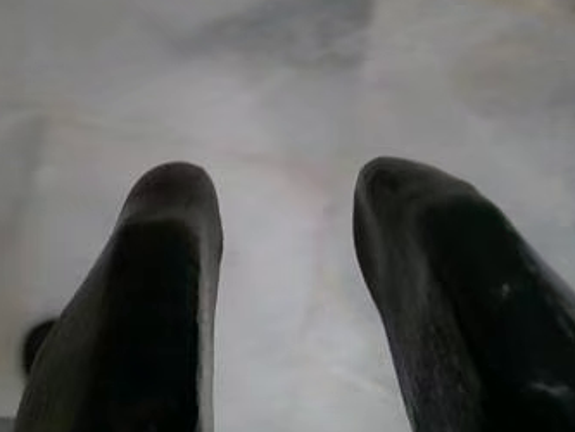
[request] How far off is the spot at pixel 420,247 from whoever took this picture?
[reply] 0.077 m
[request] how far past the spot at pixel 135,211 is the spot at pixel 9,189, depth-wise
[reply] 0.537 m
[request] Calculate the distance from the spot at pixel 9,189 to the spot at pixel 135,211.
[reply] 0.588 m
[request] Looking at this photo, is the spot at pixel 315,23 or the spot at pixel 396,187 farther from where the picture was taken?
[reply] the spot at pixel 315,23
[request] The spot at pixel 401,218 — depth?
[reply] 0.084 m
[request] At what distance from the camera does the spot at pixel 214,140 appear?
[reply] 0.654 m
